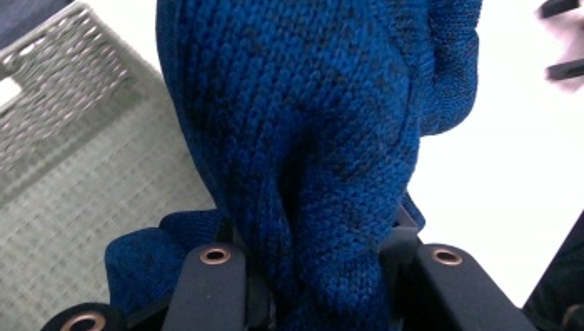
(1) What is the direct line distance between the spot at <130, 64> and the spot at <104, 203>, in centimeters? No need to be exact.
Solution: 14 cm
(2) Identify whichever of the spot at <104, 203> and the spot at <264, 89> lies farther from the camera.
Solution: the spot at <104, 203>
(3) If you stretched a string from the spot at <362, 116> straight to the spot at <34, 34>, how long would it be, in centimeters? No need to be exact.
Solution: 32 cm
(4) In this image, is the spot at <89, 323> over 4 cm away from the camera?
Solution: yep
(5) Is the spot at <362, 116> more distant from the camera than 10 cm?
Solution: nope
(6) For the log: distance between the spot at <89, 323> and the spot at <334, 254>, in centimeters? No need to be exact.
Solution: 5 cm
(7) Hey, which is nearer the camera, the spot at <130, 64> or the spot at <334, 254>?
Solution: the spot at <334, 254>
